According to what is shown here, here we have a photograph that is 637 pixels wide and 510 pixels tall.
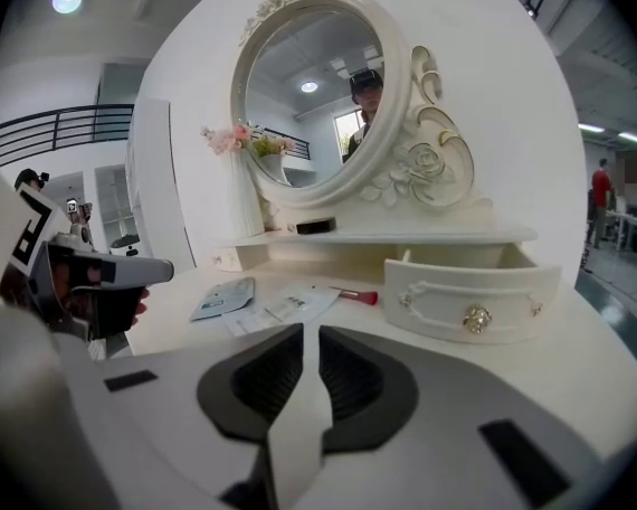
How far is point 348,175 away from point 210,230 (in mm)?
693

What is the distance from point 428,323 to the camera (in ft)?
0.478

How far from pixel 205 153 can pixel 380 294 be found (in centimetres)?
79.1

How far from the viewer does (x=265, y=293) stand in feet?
0.988

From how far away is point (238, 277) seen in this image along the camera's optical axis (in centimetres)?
40.2

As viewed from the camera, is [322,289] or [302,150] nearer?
[322,289]

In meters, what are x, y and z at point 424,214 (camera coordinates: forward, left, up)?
(0.272, -0.192, 0.072)

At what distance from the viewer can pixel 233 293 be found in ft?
1.016

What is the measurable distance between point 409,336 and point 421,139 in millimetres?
303

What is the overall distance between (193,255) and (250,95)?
4.741 meters

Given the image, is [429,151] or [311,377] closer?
[311,377]

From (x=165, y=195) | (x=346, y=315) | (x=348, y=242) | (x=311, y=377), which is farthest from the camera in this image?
(x=165, y=195)

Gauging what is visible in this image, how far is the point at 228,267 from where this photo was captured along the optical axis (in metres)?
0.451

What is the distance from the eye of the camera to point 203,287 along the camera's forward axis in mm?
365

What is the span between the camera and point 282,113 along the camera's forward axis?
4.003 metres

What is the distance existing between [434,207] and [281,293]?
0.311m

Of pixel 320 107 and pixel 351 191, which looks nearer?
pixel 351 191

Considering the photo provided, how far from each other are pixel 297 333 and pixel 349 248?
28.5cm

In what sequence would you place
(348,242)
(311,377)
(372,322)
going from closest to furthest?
(311,377) → (372,322) → (348,242)

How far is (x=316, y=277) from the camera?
1.095ft

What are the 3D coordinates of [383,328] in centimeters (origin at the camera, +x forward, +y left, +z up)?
(17.7, -7.4, -8.3)

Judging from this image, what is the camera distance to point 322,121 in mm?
4147

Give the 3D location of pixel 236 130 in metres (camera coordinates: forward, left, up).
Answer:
(0.311, 0.191, 0.288)
